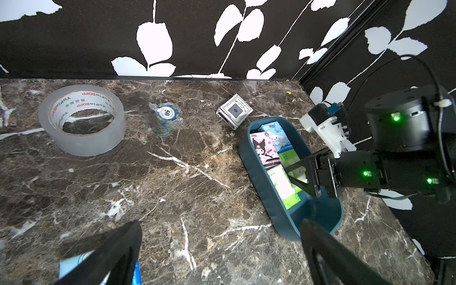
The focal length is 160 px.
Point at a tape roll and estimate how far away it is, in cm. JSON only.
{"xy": [73, 98], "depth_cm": 25.2}
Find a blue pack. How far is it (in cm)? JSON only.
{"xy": [282, 144], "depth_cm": 36.4}
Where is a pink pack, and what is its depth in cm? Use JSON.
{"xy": [262, 140], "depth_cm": 34.2}
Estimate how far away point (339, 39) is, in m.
0.613
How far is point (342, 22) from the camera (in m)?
0.546
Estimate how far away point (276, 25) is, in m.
0.443
